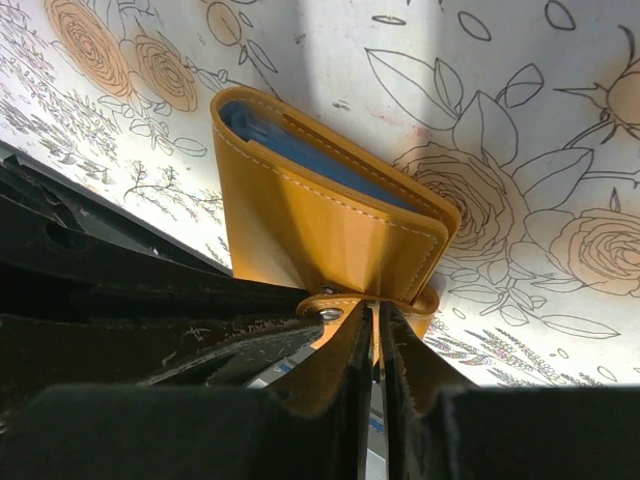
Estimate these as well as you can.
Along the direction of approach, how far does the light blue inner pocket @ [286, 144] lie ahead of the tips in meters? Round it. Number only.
0.02
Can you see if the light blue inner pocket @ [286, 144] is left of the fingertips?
yes
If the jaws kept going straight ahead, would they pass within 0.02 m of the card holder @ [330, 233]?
no
